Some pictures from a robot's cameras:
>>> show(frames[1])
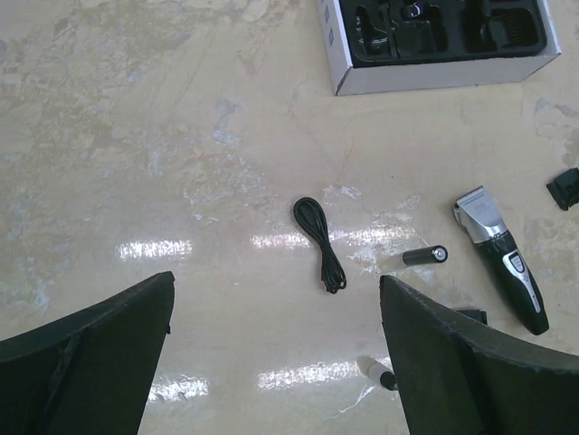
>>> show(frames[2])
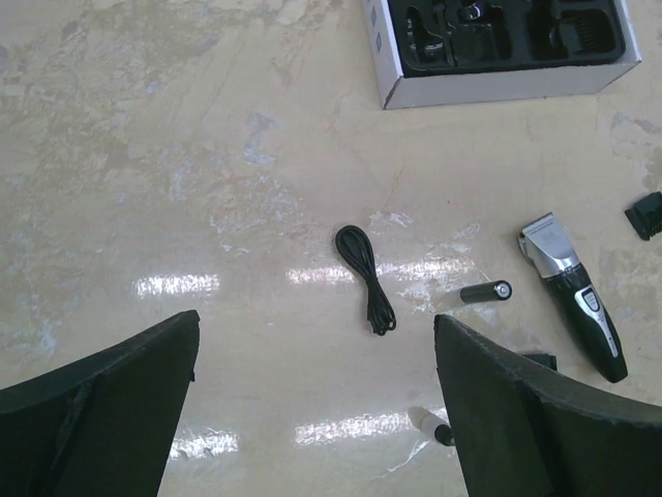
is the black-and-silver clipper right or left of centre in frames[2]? right
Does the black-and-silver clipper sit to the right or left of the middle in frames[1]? right
